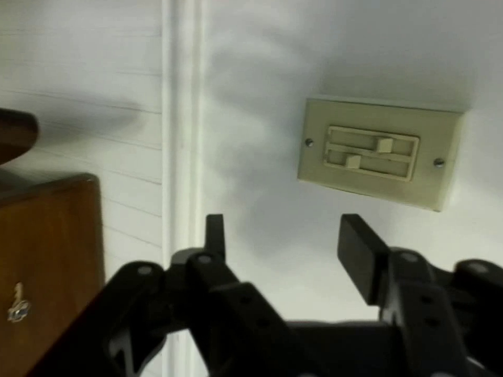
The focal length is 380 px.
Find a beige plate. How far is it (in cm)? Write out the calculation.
Pixel: (427, 184)
Edges: (373, 197), (385, 104)
Size in the image = sqrt((385 - 373)**2 + (197 - 104)**2) = 94 px
Real size ~ 7.0 cm
Depth = focal length * real size / size in the image = 380 * 7.0 / 94 = 28.3 cm
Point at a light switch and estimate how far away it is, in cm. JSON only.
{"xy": [381, 153], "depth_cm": 28.7}
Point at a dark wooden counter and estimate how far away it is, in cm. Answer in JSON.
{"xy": [8, 241], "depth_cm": 46.9}
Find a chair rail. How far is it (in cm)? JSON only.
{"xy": [182, 131], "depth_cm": 43.4}
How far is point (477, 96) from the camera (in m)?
0.284
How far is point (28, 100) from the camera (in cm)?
61.0
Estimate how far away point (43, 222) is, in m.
0.503
